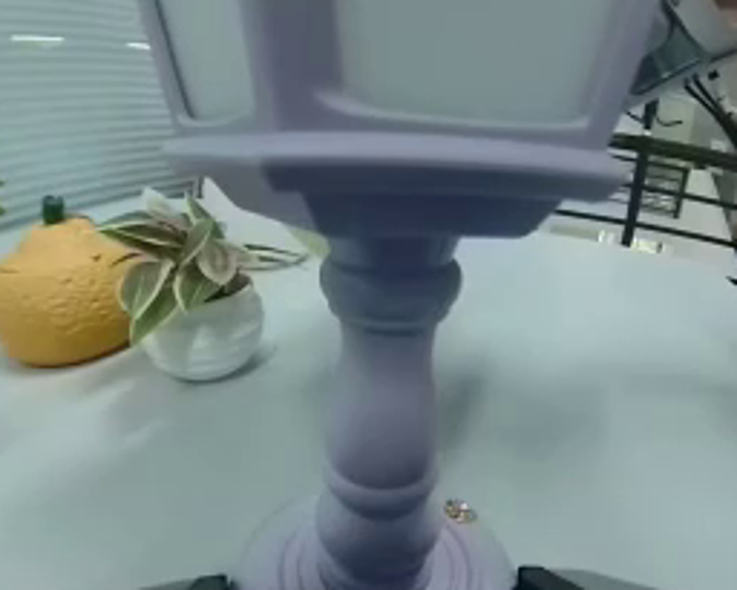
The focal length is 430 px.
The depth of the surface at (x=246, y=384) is 0.20 m.
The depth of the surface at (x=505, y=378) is 0.21 m.
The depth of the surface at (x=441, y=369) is 0.22 m.
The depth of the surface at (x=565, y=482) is 0.14 m.
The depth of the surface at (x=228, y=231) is 0.36 m.
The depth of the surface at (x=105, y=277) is 0.22 m.
